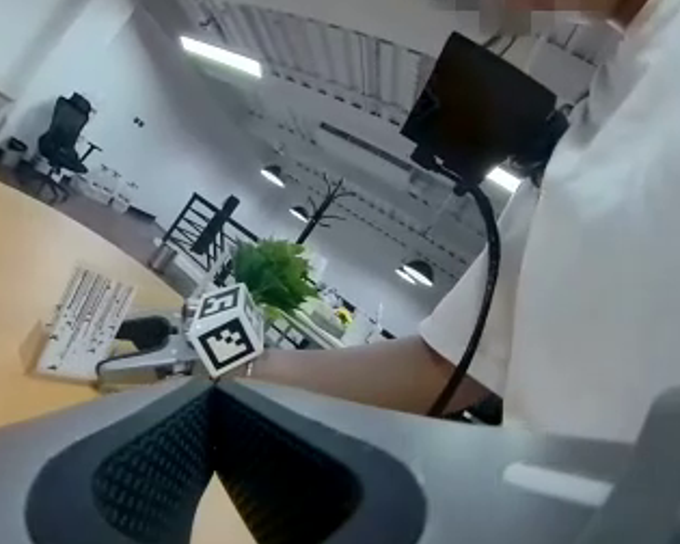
Query: distance from camera to the stand located at [78, 324] (metres)? Format: JSON
Result: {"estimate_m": 0.30}
Query: Roughly how far is pixel [65, 141] from the stand located at [78, 324] in the actual scene (metres)? Format: JSON
Result: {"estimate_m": 3.73}
Query: Which one's nearer, pixel [376, 132] or pixel [16, 121]? Format: JSON
Result: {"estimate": "pixel [16, 121]"}
Query: Kindly provide the distance between pixel [376, 132] and pixel [14, 87]. (Unit: metres) Format: JSON
Result: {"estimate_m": 4.50}
Query: How far away from the viewer does pixel [501, 195] sit (metres)? Format: JSON
Result: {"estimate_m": 3.88}
